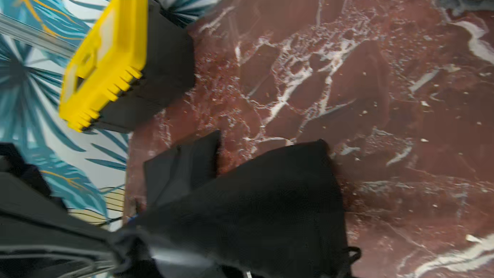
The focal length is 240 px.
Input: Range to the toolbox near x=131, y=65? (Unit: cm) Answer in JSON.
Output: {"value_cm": 45.5}
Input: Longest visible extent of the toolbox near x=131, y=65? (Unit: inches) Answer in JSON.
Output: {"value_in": 13.1}
